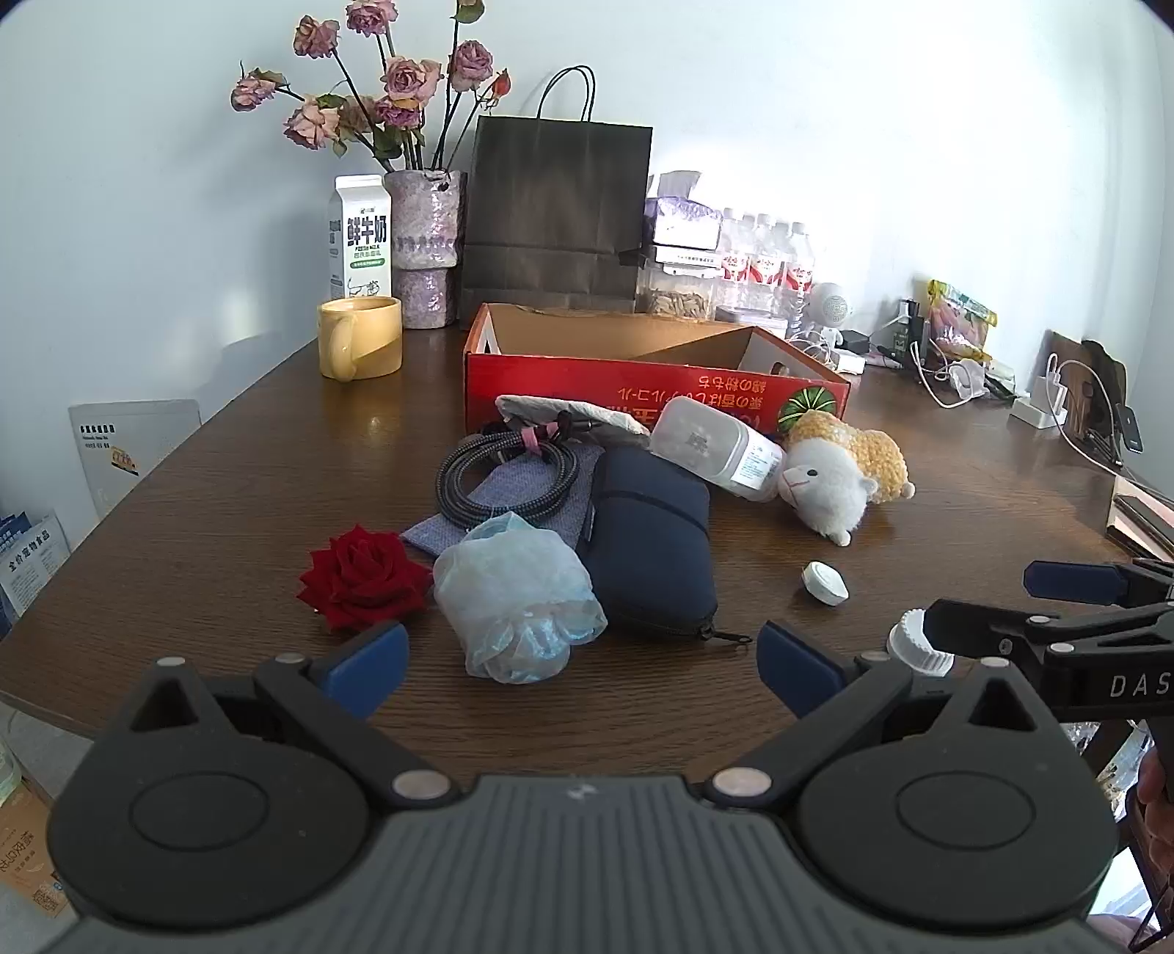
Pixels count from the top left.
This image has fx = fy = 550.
> If a cursor that belongs on the red rose located at (x=364, y=577) sat on the navy pouch instead, which way would it be off, left or right?
right
> Filling the blank in 'the red rose located at (x=364, y=577) is to the ___ of the navy pouch', which word makes it false, left or right?
right
